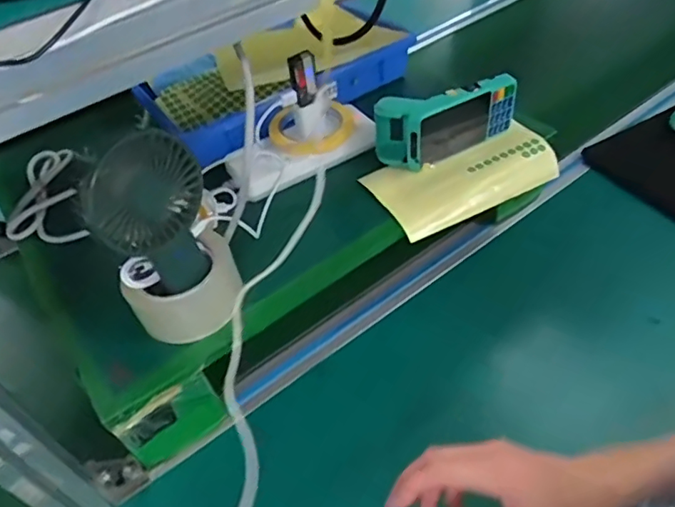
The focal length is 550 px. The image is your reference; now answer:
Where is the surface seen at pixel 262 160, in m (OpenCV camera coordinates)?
(-0.086, -0.107, 0.629)

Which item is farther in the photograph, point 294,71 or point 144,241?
point 294,71

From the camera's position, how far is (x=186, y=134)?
0.683 meters

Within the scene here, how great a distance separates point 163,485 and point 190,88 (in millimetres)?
489

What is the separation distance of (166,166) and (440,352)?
0.437 meters

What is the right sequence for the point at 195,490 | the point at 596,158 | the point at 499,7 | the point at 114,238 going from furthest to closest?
the point at 499,7 → the point at 596,158 → the point at 195,490 → the point at 114,238

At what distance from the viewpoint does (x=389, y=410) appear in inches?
27.24

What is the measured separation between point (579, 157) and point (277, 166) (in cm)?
42.6

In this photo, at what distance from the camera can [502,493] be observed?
0.407 meters

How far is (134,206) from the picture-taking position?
45.6cm

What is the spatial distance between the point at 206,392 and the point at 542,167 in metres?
0.455

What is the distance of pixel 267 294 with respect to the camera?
582mm

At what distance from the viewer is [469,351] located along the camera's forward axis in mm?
764

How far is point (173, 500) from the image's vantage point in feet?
1.775

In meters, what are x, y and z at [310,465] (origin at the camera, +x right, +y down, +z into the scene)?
(-0.031, 0.241, 0.629)

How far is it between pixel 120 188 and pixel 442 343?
45.4 centimetres

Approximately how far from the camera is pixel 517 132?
66.4cm

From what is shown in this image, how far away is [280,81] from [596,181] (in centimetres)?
43.7

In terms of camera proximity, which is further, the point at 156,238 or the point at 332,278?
the point at 332,278

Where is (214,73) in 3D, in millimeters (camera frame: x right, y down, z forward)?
(-170, -249, 756)

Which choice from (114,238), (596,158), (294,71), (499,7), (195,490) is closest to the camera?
(114,238)

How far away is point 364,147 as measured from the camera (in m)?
0.677

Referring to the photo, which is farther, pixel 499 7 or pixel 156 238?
pixel 499 7
